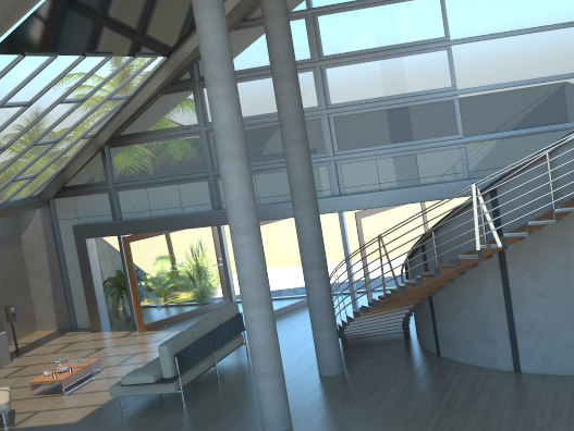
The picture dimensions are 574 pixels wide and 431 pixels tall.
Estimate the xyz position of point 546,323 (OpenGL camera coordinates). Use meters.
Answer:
(3.41, -1.43, -12.46)

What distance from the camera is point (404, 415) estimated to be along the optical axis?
39.5ft

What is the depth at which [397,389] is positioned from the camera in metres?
13.2

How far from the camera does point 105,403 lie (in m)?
15.1

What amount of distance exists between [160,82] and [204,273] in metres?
4.60

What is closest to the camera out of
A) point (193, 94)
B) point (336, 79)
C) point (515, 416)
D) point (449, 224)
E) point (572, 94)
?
point (515, 416)

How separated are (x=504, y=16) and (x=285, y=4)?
4.85m

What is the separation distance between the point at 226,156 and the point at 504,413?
181 inches

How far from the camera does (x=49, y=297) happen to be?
21708 mm

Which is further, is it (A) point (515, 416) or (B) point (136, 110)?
(B) point (136, 110)

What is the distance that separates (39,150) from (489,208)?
8.77 meters

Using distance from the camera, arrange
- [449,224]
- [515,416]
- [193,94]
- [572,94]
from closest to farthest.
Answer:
1. [515,416]
2. [449,224]
3. [572,94]
4. [193,94]

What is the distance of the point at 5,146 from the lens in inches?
647

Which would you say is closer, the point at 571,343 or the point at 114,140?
the point at 571,343

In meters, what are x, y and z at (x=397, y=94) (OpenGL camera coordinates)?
(2.01, 2.22, -17.51)

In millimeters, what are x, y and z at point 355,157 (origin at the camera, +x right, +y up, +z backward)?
(1273, 1080, -17860)

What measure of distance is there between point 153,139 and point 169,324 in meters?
3.82

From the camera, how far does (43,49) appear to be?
540 inches

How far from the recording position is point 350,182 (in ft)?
59.1

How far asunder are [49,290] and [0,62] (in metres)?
9.28

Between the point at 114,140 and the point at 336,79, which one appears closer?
the point at 336,79

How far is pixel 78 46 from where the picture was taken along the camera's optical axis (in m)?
14.4

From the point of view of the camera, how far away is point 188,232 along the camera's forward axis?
2071 centimetres
